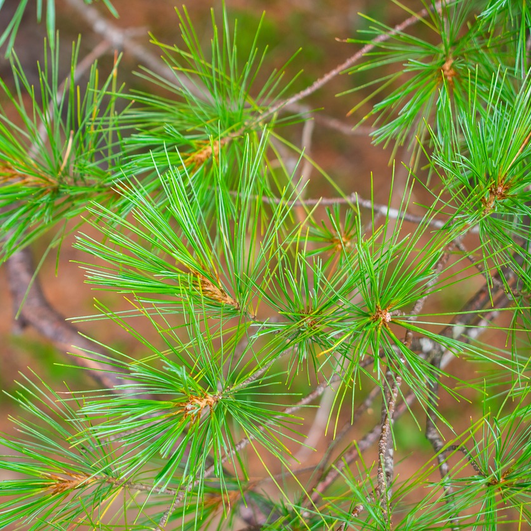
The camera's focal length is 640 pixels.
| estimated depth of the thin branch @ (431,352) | 29.5 centimeters |
